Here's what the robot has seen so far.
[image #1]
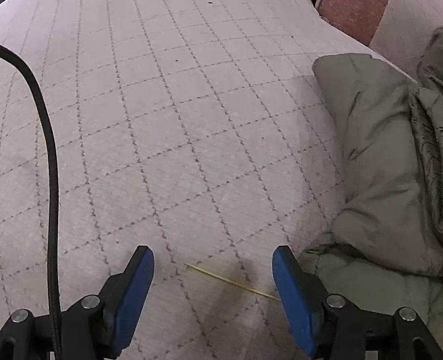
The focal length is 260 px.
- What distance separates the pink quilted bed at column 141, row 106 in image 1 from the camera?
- 17.3 cm
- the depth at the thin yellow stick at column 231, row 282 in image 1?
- 13.1 cm
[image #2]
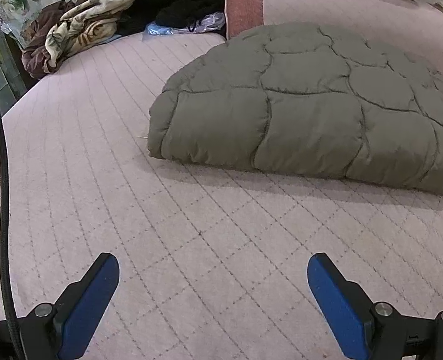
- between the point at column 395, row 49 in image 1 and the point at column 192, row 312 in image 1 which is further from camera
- the point at column 395, row 49 in image 1
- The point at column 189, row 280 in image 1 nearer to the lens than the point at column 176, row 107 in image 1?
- yes
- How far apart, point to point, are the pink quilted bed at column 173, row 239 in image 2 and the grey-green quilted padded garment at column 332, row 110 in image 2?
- 19.4 cm
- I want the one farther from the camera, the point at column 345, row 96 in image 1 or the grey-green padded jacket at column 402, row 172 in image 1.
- the point at column 345, row 96 in image 1
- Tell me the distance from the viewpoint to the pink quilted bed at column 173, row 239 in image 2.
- 22.9 cm
